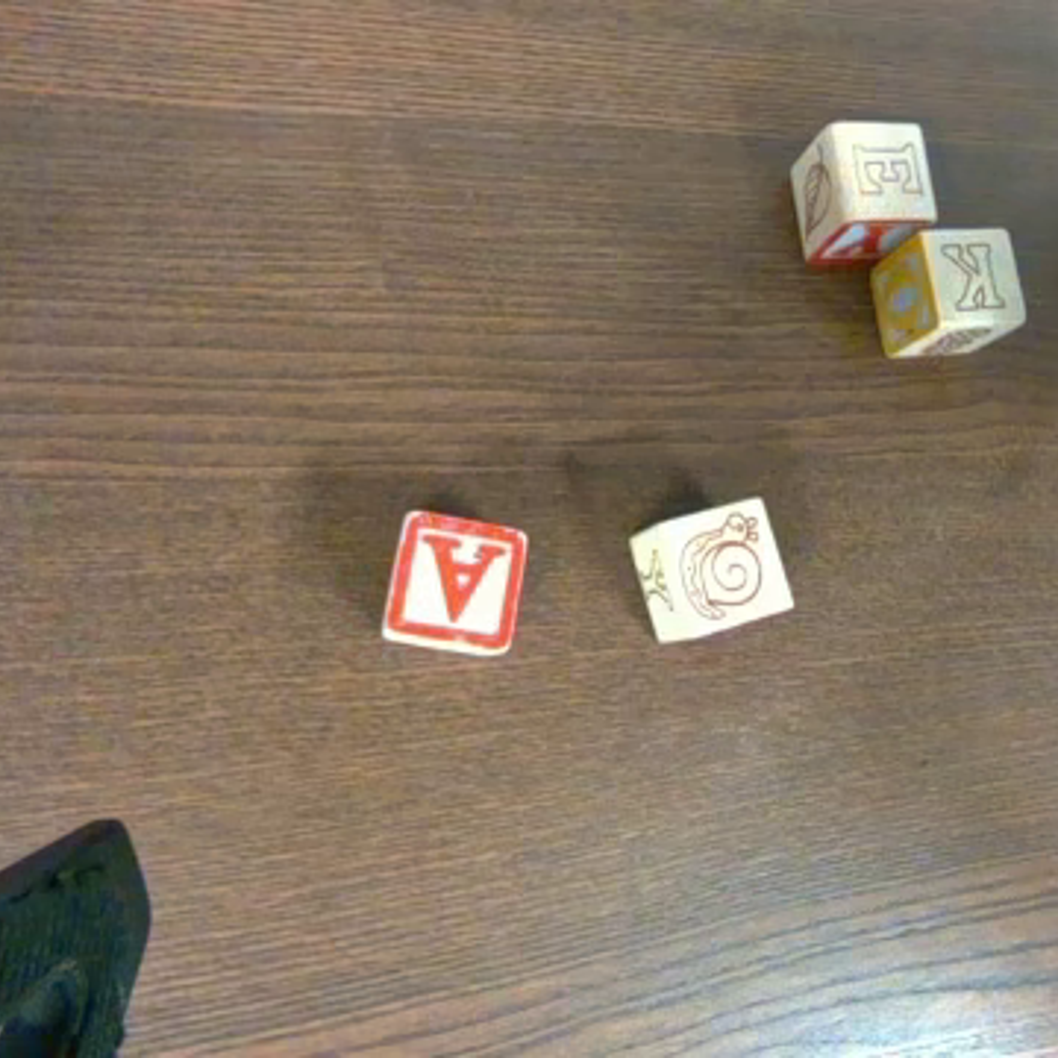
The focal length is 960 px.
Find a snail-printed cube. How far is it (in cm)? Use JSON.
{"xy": [706, 556], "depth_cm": 24.4}
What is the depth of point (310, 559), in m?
0.249
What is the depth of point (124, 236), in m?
0.250
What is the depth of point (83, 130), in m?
0.252
